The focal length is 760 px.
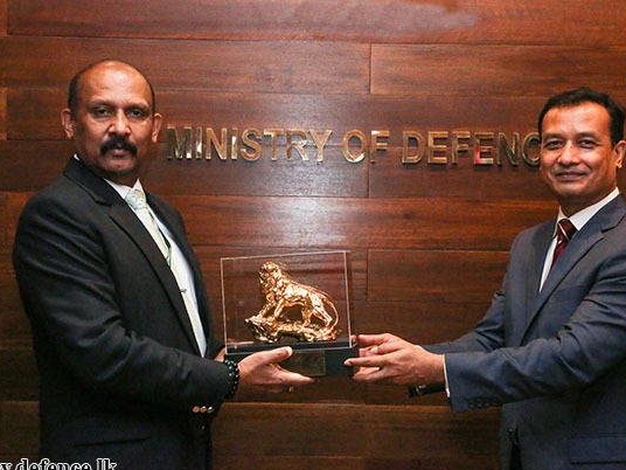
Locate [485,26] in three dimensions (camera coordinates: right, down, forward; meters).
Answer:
(0.63, -0.76, 2.77)

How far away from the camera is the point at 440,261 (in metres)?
2.80

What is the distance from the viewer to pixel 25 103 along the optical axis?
282 cm

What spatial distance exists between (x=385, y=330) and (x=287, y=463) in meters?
0.62

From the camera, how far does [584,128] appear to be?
7.02 ft

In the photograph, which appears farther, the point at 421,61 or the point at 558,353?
the point at 421,61

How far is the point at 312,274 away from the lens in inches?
85.6

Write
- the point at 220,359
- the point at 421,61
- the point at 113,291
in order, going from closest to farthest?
1. the point at 113,291
2. the point at 220,359
3. the point at 421,61

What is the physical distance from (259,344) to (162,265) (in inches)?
13.7

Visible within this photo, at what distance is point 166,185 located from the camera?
9.24 ft

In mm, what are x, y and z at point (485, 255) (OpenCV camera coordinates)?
(633, 75, 2793)

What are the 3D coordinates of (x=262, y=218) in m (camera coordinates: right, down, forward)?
(-0.19, -0.06, 2.81)

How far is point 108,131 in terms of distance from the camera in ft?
6.87

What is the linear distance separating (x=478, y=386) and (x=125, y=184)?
1.12 metres

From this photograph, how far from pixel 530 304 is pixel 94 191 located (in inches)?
49.4

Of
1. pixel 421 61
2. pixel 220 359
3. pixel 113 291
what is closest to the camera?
pixel 113 291

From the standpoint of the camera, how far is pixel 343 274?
218 cm

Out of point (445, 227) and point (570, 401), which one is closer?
point (570, 401)

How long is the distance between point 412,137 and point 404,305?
618mm

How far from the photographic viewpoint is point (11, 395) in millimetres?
2862

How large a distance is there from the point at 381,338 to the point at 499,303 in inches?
16.8

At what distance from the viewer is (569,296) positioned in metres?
2.04

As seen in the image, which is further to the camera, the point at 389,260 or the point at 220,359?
the point at 389,260
